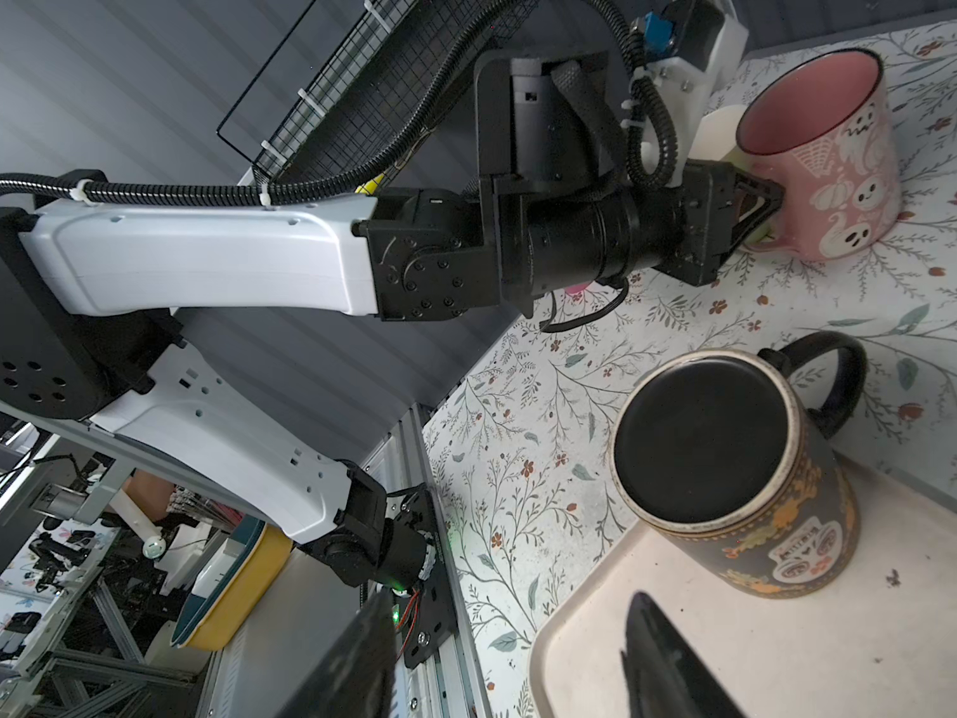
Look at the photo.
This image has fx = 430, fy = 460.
(1) Rotate this image 180 degrees: would the pink mug @ column 808, row 160 then appear higher than the black mug @ column 724, row 469?
Solution: no
(2) Would a small move of the gripper to the camera's right take it farther from the black mug @ column 724, row 469?
Solution: no
